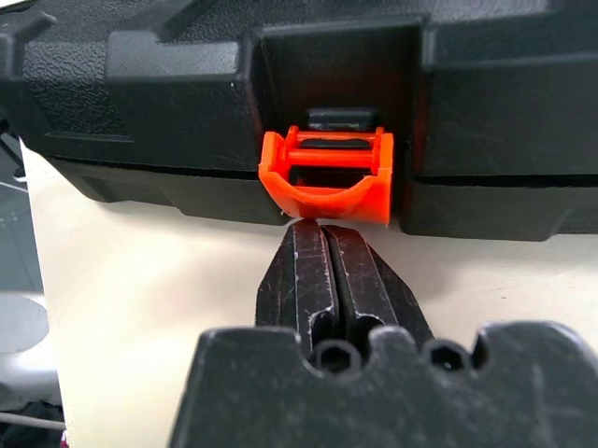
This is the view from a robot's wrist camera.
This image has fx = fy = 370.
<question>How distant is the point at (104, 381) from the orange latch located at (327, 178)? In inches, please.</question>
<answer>It comes to 3.5 in.</answer>
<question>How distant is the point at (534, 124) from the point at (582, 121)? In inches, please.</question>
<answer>It comes to 0.3 in.</answer>
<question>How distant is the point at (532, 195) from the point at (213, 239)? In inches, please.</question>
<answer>It comes to 3.8 in.</answer>
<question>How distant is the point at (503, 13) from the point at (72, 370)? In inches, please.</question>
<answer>It comes to 5.6 in.</answer>
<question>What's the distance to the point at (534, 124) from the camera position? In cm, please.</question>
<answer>Somewhere near 7.0 cm.</answer>
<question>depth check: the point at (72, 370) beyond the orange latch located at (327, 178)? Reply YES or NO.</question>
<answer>YES</answer>
